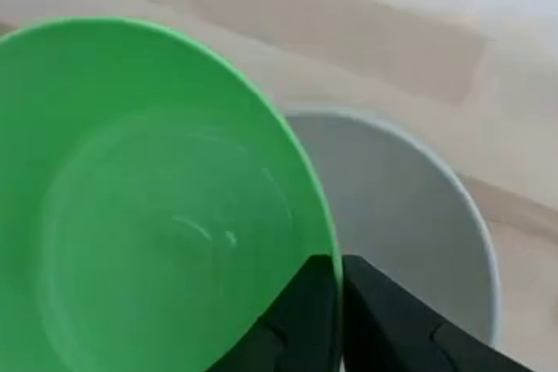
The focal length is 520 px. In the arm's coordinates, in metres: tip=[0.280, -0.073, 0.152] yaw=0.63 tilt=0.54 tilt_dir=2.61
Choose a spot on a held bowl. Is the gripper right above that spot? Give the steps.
Held bowl: pixel (101, 223)
Spot straight below the gripper: (391, 274)
Offset right in the picture ≈ -0.073 m
Offset up in the picture ≈ 0.016 m
Picture right, in the arm's axes = (cos(yaw), sin(yaw)) = (cos(0.63), sin(0.63)) = (0.808, 0.589)
Picture up, in the arm's axes = (-sin(yaw), cos(yaw)) = (-0.589, 0.808)
Move = offset right * picture right + offset up * picture up = -0.073 * (0.808, 0.589) + 0.016 * (-0.589, 0.808) = (-0.068, -0.030) m
New position = tip + move = (0.280, -0.073) + (-0.068, -0.030) = (0.212, -0.103) m
Length of the move = sqrt((-0.068)^2 + (-0.030)^2) = 0.074 m
Lined up (within 0.02 m)? 0.074 >= 0.02, so no
